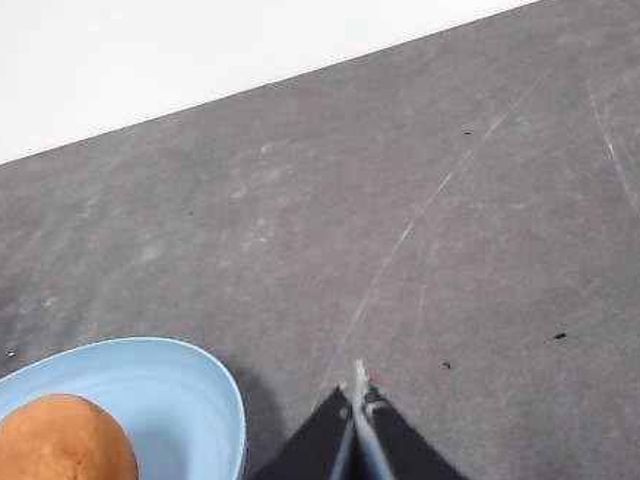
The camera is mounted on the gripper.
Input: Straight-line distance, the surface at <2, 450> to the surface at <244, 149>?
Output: 40.1 cm.
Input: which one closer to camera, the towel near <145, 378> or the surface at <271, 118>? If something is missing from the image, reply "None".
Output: None
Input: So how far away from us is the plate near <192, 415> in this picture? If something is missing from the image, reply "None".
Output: 31.9 cm.
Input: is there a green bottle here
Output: No.
